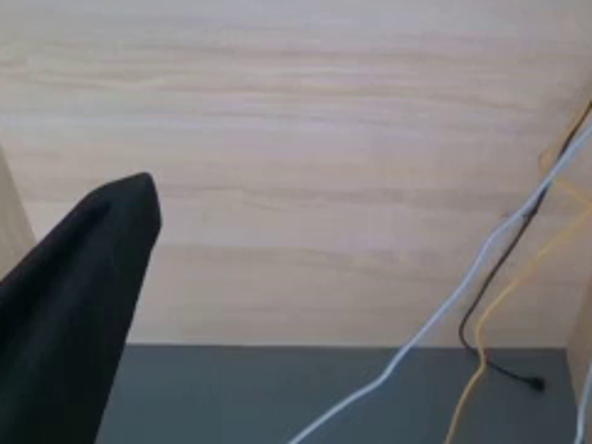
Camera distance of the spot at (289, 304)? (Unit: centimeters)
118.6

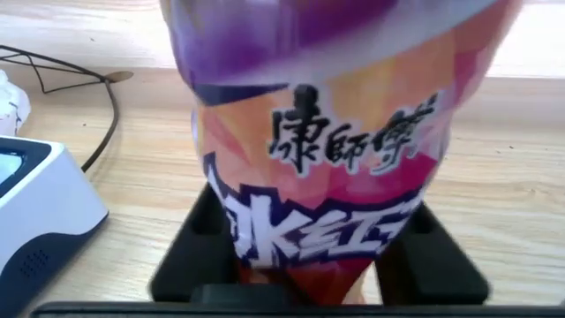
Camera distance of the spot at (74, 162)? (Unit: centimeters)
19.1

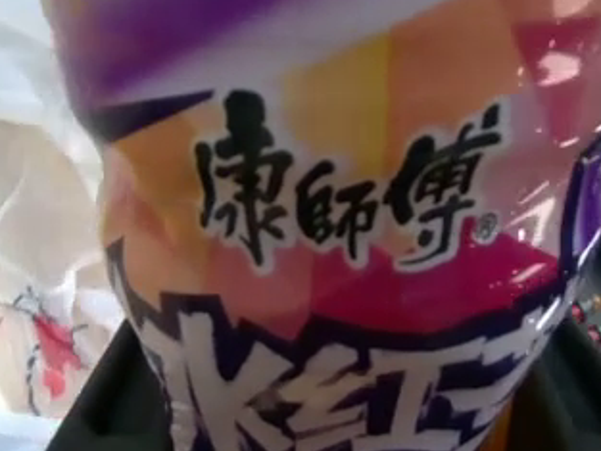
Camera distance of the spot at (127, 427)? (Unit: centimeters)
8.2

